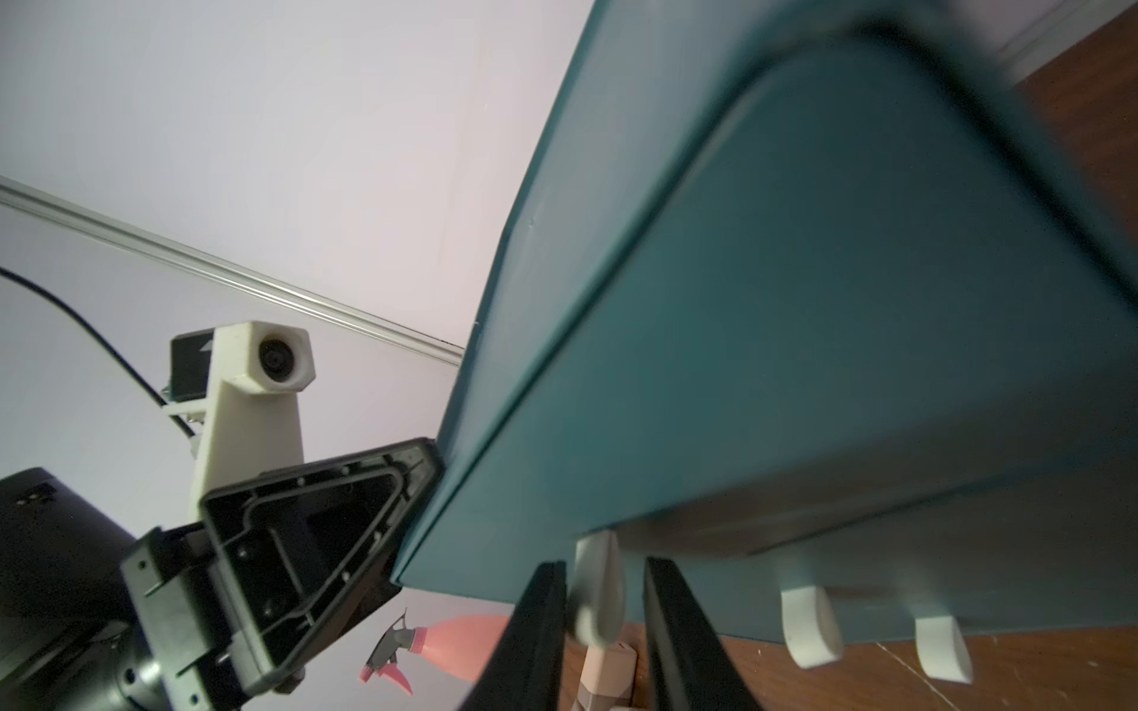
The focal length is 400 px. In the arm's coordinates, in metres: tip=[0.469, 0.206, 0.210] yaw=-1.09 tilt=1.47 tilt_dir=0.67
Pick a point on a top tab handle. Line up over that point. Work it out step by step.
Top tab handle: at (597, 592)
Where the gripper would land: (791, 636)
Gap right in the image ≈ 0.008 m, after correcting for the viewing angle (in raw pixels, the point is left of the landing spot)
Gap up in the image ≈ -0.006 m, after correcting for the viewing angle (in raw pixels, the point is above the landing spot)
Image right, in the arm's axes = (cos(yaw), sin(yaw)) = (cos(-1.09), sin(-1.09)) = (0.462, -0.887)
Image up, in the arm's axes = (-sin(yaw), cos(yaw)) = (0.887, 0.462)
Move = gap right × image right + gap up × image up = 0.008 × (0.462, -0.887) + (-0.006) × (0.887, 0.462) = (-0.002, -0.010) m
New position = tip + move = (0.469, 0.206) + (-0.002, -0.010) = (0.467, 0.196) m
Length of the move = √((-0.002)² + (-0.010)²) = 0.010 m
Lined up before moving (within 0.02 m)? 0.010 < 0.02, so yes
